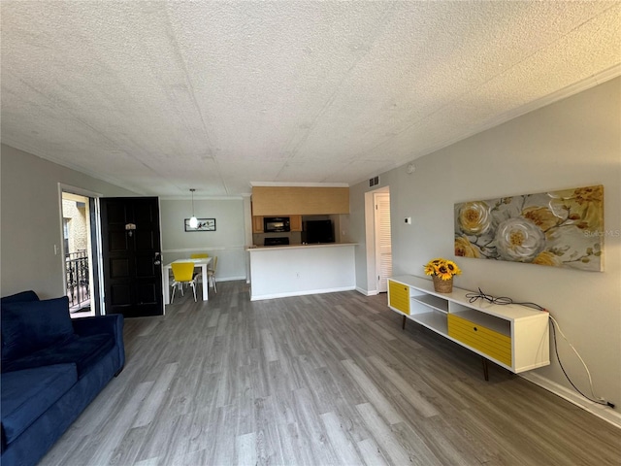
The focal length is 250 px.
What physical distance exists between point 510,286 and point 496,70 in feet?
6.19

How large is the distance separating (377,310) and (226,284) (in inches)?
171

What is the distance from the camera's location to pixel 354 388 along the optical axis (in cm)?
224

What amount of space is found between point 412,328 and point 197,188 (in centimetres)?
530

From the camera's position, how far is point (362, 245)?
17.5 feet

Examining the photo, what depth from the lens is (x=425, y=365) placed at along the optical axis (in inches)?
102

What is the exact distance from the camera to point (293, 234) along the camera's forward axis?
705 centimetres

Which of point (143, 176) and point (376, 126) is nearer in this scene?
point (376, 126)

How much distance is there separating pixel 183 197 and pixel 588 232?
782 cm

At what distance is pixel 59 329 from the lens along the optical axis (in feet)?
7.75

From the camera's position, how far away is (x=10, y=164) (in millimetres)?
2607

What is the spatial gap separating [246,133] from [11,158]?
8.23 feet

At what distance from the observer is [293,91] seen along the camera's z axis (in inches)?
71.0

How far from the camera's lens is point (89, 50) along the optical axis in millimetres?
1338

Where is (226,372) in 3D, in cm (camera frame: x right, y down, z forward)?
(-87, 144, 257)

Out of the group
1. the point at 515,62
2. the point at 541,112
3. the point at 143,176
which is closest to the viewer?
the point at 515,62

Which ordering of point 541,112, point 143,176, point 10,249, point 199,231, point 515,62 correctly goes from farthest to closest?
point 199,231 > point 143,176 > point 10,249 > point 541,112 > point 515,62

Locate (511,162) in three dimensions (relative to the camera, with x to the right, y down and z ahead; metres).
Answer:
(1.87, -0.65, 2.31)

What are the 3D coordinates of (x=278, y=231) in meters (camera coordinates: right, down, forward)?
(-0.79, -0.04, 6.25)

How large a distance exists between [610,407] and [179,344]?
162 inches

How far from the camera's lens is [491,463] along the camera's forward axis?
1.50m

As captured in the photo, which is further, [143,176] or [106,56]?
[143,176]

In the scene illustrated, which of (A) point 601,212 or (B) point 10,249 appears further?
(B) point 10,249
